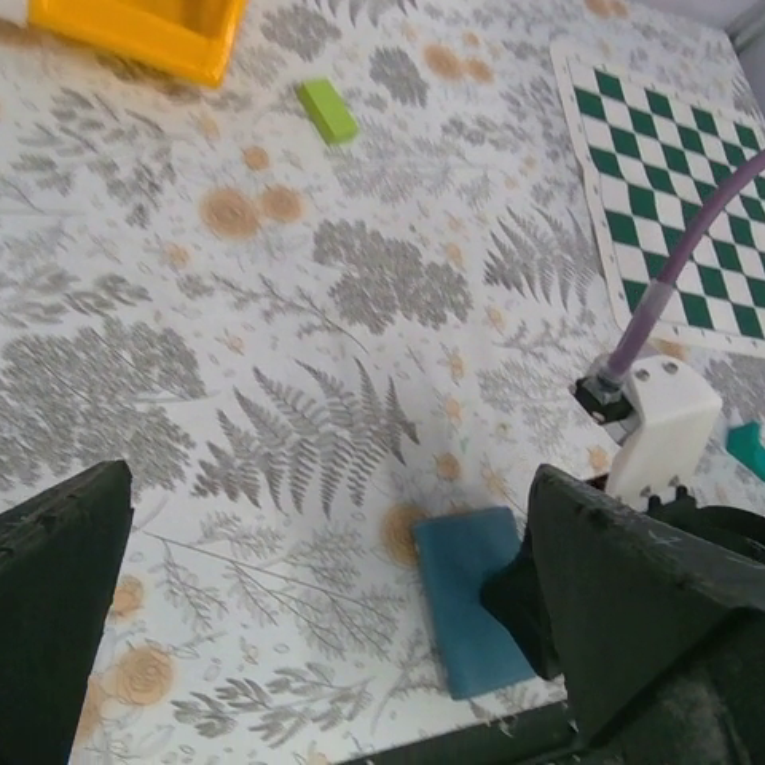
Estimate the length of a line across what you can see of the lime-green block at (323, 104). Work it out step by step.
True span ~ 5.3 cm
Opposite edges: (310, 82), (345, 141)
Span in pixels = sqrt((345 - 310)**2 + (141 - 82)**2) = 69 px
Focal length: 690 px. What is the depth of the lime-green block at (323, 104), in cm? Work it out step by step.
Distance from the camera = focal length * true span / span in pixels = 690 * 5.3 / 69 = 53.0 cm
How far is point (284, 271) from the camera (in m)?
0.456
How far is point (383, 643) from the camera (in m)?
0.394
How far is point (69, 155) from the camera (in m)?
0.419
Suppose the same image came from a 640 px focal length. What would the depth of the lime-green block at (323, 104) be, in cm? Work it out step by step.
Distance from the camera = focal length * true span / span in pixels = 640 * 5.3 / 69 = 49.2 cm
